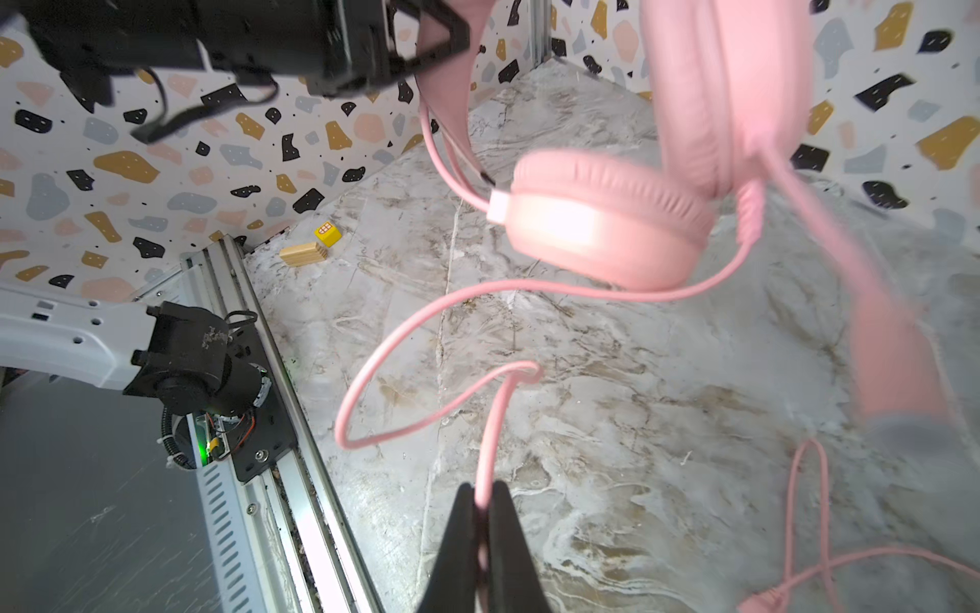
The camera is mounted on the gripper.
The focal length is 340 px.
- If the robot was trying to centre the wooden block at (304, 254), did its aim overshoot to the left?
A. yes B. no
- B.
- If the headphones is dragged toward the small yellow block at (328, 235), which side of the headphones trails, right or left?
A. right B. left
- A.
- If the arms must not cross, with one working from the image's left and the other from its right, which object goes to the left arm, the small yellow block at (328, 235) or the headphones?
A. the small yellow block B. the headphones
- A.
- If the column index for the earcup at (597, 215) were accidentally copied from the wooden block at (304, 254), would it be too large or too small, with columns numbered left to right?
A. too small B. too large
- A.
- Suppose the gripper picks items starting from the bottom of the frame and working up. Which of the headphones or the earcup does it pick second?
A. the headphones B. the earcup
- A.
